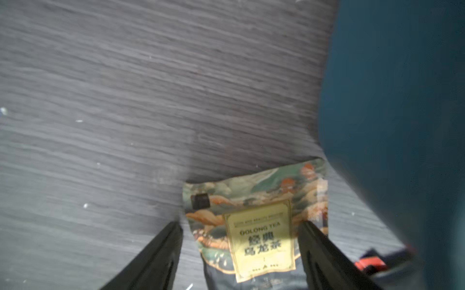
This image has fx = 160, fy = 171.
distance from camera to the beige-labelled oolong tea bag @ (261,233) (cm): 8.6
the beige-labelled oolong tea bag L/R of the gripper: right
